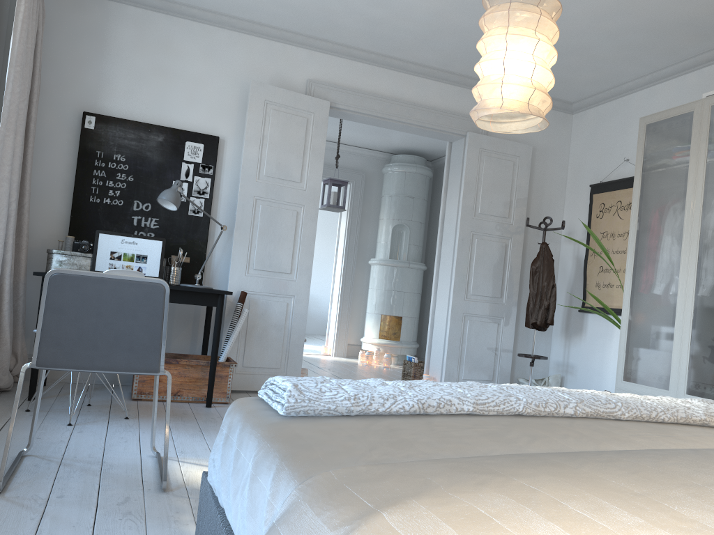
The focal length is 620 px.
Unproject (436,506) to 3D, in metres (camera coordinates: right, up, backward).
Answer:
(0.10, -0.27, -0.74)

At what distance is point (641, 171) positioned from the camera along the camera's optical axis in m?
4.01

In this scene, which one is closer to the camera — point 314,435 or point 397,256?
point 314,435

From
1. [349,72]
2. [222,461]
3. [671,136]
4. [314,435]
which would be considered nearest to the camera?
[314,435]

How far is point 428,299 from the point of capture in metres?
8.45

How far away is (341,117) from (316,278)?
7215 mm

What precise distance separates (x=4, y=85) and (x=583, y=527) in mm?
4707

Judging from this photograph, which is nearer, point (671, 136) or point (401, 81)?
point (401, 81)

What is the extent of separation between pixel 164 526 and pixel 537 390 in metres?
1.27

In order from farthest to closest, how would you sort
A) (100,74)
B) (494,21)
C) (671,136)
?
1. (671,136)
2. (100,74)
3. (494,21)

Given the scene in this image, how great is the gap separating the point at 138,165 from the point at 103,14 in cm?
111

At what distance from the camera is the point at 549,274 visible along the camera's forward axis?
205 inches

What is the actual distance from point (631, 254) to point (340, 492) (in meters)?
3.67

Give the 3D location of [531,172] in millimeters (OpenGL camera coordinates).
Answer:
(1613, 984, -5708)

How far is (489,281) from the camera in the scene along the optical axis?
17.9ft

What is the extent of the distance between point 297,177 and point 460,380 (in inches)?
87.8

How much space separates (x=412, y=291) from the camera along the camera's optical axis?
7.95 m

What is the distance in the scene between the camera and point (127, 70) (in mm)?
4492

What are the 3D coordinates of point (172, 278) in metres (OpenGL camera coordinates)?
(-1.28, 0.00, -4.30)

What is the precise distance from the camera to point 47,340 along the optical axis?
221cm

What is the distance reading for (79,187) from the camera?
4336 mm

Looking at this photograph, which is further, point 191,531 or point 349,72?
point 349,72

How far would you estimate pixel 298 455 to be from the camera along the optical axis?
1035 mm
